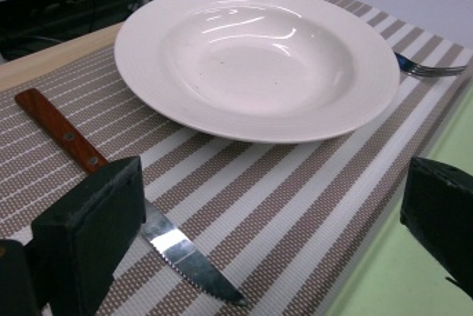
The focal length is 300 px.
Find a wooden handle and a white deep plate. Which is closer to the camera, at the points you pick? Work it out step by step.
Wooden handle: at (57, 126), depth ≈ 19.1 cm
White deep plate: at (258, 58), depth ≈ 25.9 cm
Comparison: 19.1 < 25.9
Closer to the camera: wooden handle
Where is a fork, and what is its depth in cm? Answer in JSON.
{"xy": [429, 69], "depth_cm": 28.1}
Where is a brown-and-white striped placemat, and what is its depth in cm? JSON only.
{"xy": [284, 185], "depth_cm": 18.6}
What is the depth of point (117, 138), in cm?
19.9
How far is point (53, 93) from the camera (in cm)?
22.4
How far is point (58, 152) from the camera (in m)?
0.188
